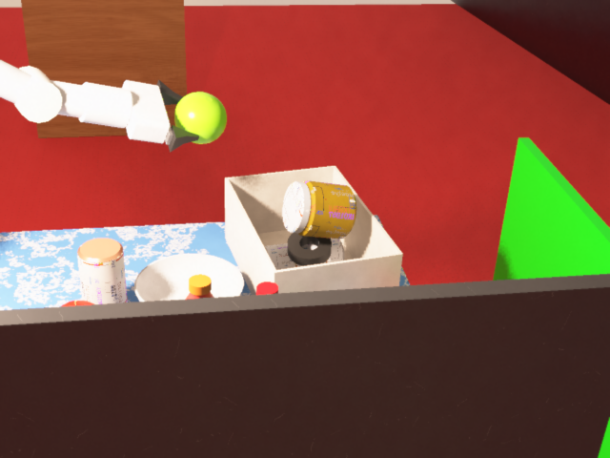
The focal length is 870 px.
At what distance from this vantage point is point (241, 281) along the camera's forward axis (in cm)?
135.3

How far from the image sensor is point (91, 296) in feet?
4.219

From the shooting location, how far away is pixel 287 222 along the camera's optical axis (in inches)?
54.47

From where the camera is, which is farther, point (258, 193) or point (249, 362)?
point (258, 193)

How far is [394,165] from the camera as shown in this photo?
12.291 ft

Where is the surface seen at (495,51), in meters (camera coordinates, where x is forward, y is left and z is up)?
(5.090, -1.109, 1.036)

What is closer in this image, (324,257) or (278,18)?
(324,257)

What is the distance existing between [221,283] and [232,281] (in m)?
0.022

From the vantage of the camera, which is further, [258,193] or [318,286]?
[258,193]

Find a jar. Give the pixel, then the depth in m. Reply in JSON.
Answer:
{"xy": [319, 209], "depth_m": 1.342}

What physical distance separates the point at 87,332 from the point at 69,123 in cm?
329.7

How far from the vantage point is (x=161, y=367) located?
0.712m

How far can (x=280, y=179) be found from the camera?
152.1cm

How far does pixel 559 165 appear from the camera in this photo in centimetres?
381.2

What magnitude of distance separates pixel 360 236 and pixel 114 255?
415 mm

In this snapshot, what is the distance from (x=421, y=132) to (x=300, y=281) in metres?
2.890

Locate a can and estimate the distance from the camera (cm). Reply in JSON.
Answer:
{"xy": [102, 271], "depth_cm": 126.2}

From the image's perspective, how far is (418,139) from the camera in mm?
3984

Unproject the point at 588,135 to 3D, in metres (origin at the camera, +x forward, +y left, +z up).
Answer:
(4.098, -1.331, 0.436)
